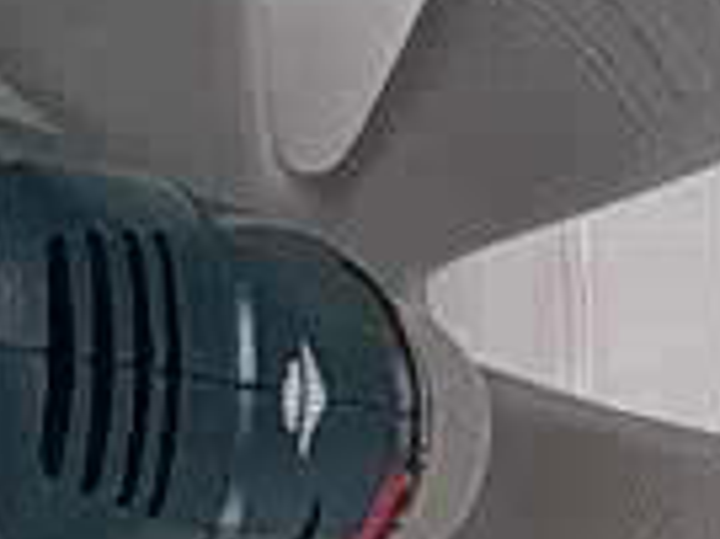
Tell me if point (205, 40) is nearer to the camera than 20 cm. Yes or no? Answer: No.
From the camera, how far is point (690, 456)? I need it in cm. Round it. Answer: Approx. 29 cm.
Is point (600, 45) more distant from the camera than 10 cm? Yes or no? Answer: Yes.
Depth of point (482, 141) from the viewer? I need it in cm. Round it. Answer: Approx. 27 cm.
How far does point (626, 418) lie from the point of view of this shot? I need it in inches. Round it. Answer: Approx. 11 in.
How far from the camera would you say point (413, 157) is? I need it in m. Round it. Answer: Approx. 0.28 m.
